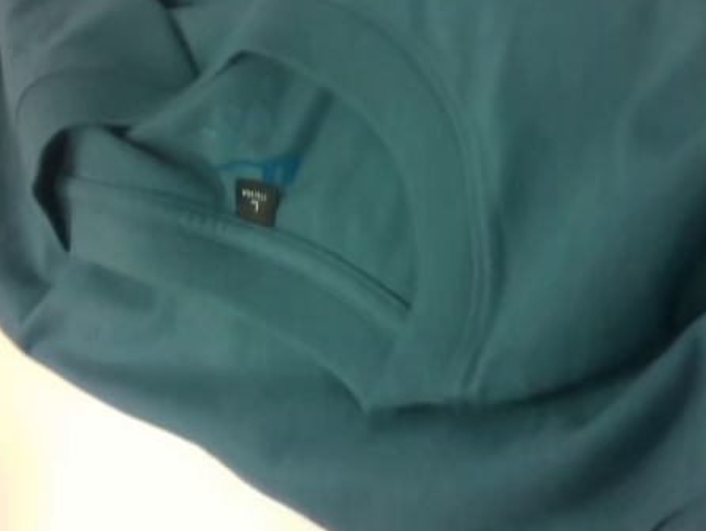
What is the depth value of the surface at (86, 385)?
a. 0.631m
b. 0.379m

b

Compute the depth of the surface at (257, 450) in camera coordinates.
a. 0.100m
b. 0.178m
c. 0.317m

c

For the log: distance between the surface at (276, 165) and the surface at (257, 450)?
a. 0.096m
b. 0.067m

a

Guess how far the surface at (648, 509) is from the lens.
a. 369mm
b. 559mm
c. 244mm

c

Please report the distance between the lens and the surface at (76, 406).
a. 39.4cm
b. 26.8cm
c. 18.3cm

a

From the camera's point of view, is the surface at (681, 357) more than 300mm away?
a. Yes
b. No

b

